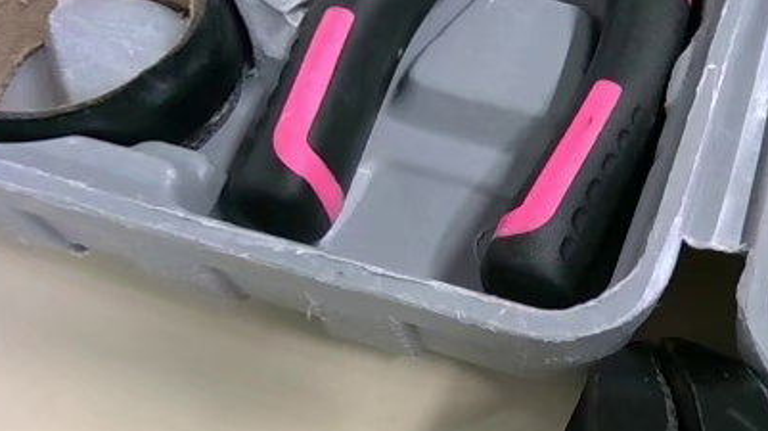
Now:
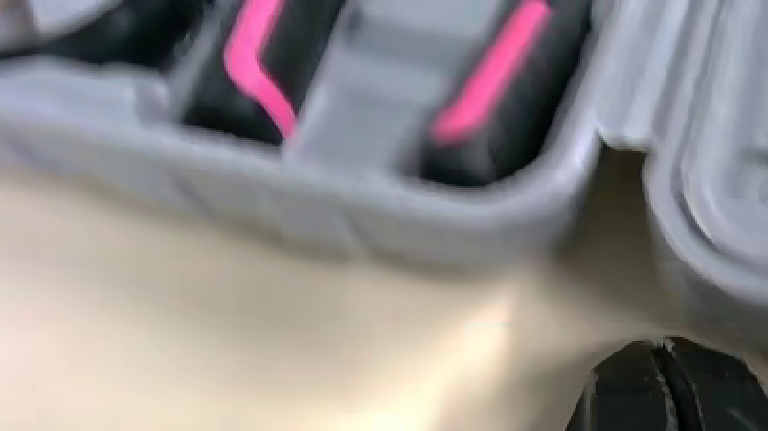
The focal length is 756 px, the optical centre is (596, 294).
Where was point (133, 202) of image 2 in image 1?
[164, 281]
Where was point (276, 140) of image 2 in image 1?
[325, 227]
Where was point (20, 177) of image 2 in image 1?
[41, 249]
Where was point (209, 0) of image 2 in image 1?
[251, 65]
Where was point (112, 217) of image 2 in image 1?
[141, 298]
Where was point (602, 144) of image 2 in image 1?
[683, 247]
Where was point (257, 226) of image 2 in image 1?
[299, 313]
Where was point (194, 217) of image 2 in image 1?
[231, 302]
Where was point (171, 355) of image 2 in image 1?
out of view
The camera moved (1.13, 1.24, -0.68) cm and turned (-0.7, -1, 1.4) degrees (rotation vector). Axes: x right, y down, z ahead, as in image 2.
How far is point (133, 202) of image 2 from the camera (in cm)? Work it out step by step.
In image 1: (164, 281)
Lens distortion: too large to triangulate
Depth by eye ≈ 11.3 cm
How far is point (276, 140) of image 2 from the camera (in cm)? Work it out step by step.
In image 1: (325, 227)
Lens distortion: small
With the camera's turn undone = (325, 227) rotated by (0.7, 1, -1.4) degrees = (338, 225)
Disparity in y = 225 − 140 = 85 px
Pixels from centre = 225 − 294 = -69 px
Depth = (focal length × move down − pixels from centre × move ahead) / disparity = (756 × 1.24 − (-69) × (-0.68)) / 85 = (937.44 − 46.92) / 85 = 890.52 / 85 = 10.5 cm
